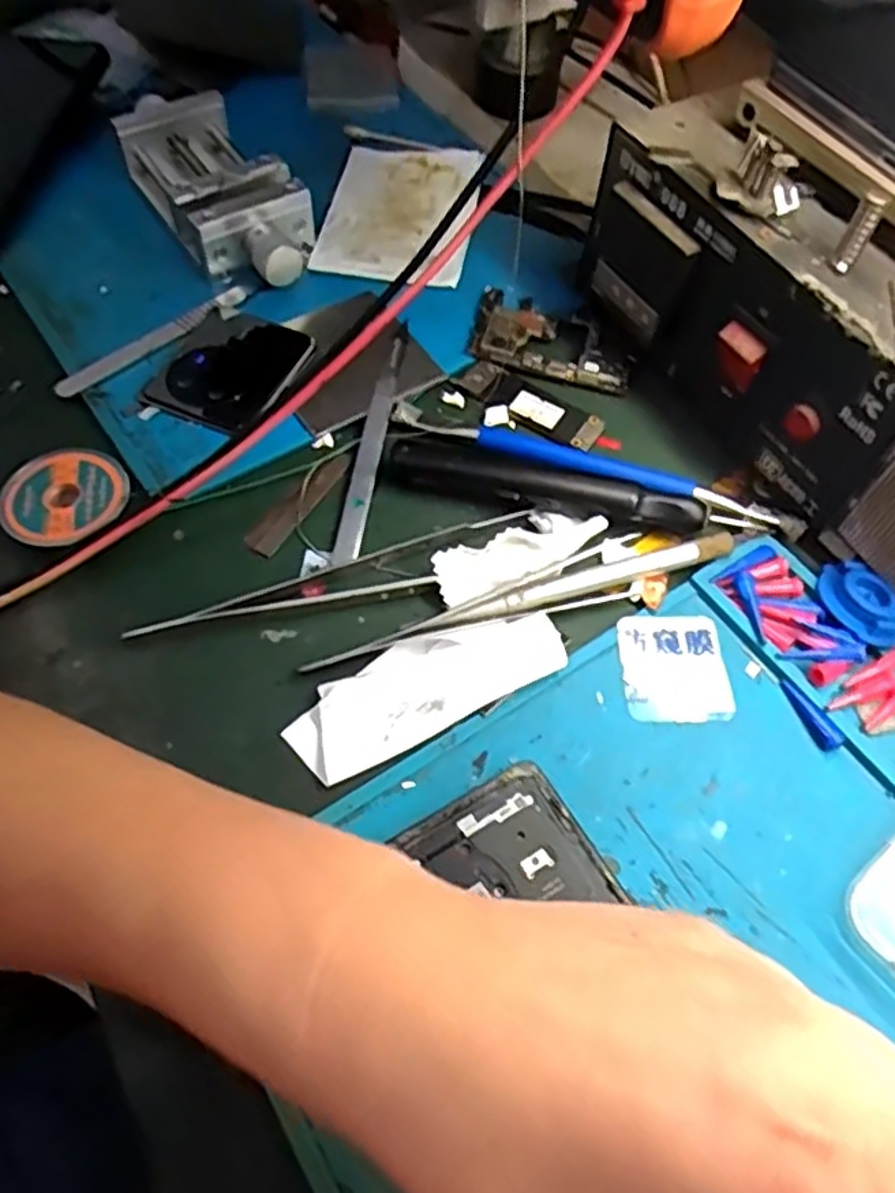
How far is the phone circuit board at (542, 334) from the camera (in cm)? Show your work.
Edge pixels: (473, 319), (627, 370)
Real size: about 7.3 cm
Apparent size = sqrt((627 - 473)^2 + (370 - 319)^2) = 162 px
Focal length: about 800 px
Distance = focal length * real size / apparent size = 800 * 7.3 / 162 = 36.0 cm
